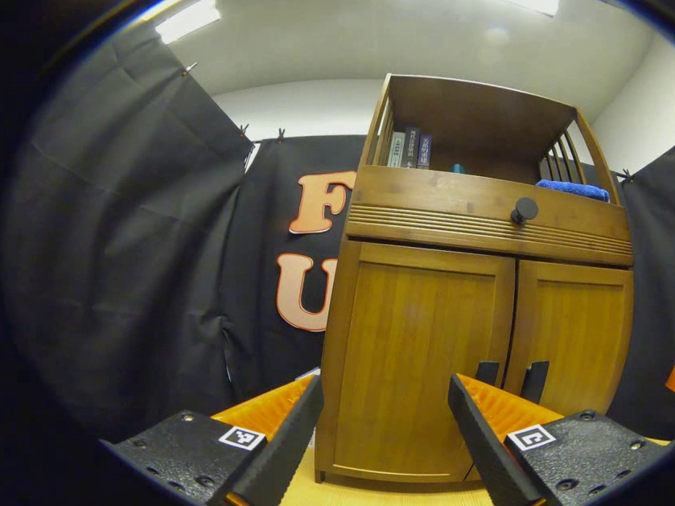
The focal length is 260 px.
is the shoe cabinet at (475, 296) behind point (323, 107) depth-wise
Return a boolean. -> False
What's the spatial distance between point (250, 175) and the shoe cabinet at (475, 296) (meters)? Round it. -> 1.15 m
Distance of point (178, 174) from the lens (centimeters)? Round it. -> 77 cm
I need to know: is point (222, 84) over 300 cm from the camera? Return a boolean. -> False
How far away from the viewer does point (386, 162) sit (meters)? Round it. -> 0.61 m
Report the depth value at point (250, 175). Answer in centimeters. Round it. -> 115 cm
